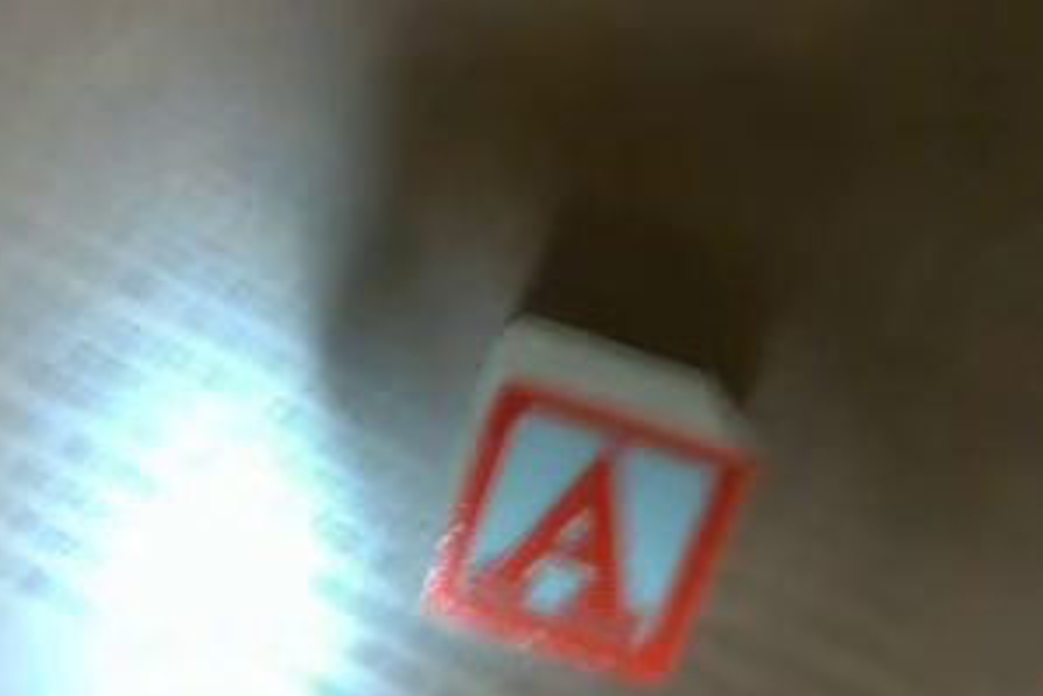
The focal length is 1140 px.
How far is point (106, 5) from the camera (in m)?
0.144
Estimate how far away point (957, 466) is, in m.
0.153
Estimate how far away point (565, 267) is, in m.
0.150
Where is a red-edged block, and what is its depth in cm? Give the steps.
Location: (596, 505)
Opposite edges: (462, 484), (715, 565)
Size in the image = sqrt((715 - 462)^2 + (565 - 484)^2) = 266 px
True size ≈ 2.9 cm
Distance from the camera = focal length * true size / size in the image = 1140 * 2.9 / 266 = 12.4 cm
